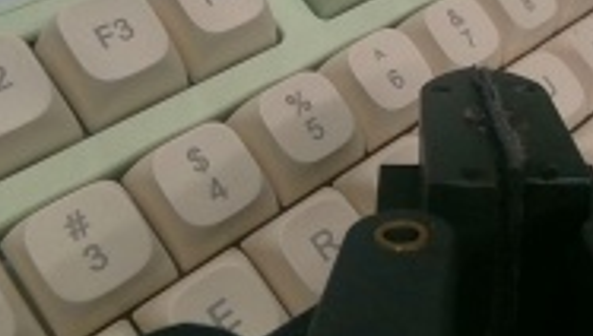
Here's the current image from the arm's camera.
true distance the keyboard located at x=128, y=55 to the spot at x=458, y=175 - 58 millimetres
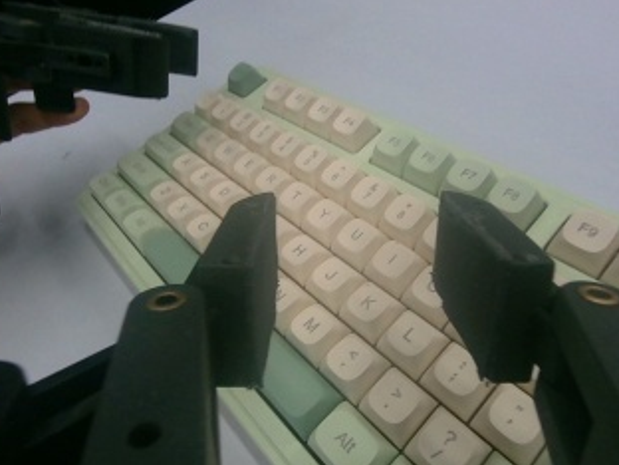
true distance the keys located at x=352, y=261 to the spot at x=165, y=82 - 105 millimetres
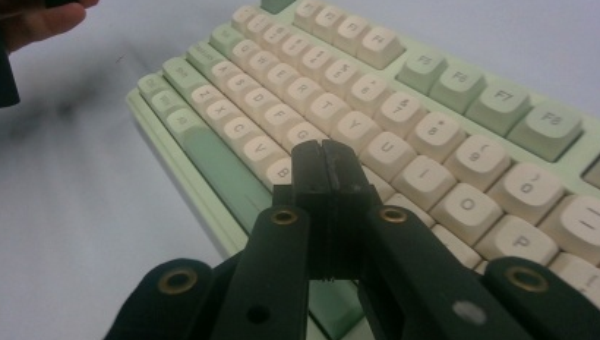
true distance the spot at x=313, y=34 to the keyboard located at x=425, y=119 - 95 millimetres
